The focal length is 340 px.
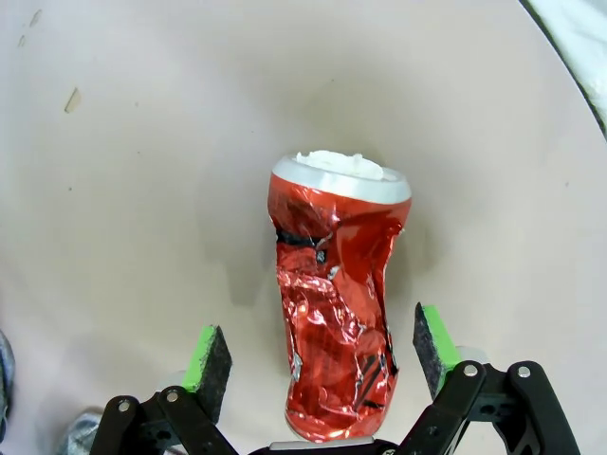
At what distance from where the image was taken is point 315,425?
0.450ft

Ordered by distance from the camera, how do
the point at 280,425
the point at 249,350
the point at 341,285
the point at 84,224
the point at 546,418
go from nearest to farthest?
the point at 546,418, the point at 341,285, the point at 84,224, the point at 249,350, the point at 280,425

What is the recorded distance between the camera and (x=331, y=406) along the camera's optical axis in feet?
0.440

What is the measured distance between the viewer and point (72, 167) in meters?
0.136

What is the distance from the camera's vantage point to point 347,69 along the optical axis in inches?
5.23

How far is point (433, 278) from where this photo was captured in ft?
0.546

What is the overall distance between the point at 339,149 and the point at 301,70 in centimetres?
3.7

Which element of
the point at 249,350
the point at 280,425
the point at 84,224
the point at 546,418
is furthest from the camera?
the point at 280,425

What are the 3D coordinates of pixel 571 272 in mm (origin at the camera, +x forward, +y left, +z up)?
(175, -173, -26)

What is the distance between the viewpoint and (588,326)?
193mm

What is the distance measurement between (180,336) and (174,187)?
3.12 inches

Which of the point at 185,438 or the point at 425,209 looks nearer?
the point at 185,438

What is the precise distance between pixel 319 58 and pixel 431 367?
12.7 centimetres

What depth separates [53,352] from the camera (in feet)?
0.554

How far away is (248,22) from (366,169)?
0.262 ft

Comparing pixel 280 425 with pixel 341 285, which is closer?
pixel 341 285

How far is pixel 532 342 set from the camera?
0.190m

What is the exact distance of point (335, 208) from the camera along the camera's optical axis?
0.103 m

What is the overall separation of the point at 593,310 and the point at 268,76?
26.9 centimetres

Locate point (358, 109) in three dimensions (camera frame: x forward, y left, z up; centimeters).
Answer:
(13.8, -2.3, 5.2)

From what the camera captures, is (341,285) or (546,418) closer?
(546,418)

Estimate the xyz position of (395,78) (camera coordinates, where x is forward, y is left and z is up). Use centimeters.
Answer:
(13.5, -4.0, 6.7)

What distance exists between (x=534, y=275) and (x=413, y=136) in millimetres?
115
